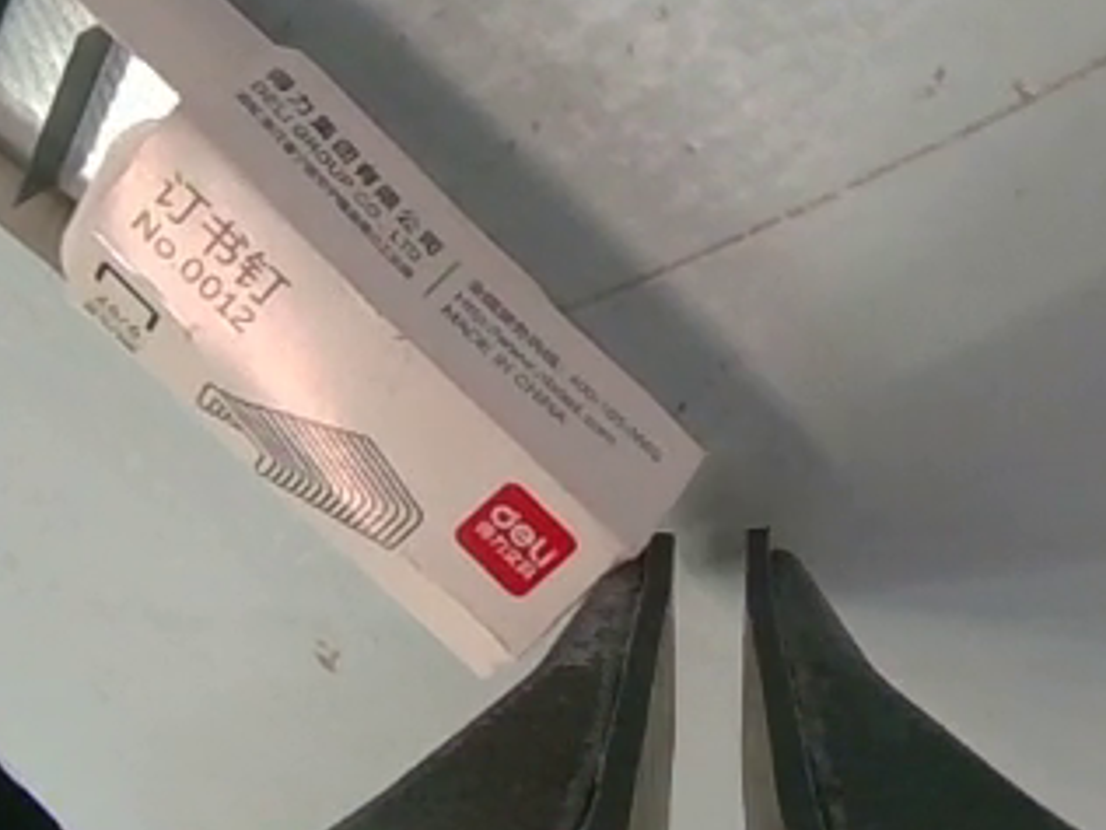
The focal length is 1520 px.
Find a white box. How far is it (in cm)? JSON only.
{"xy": [257, 250], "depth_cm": 12.7}
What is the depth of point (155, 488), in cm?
17.6
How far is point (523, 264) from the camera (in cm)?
14.2
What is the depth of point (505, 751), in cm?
9.1
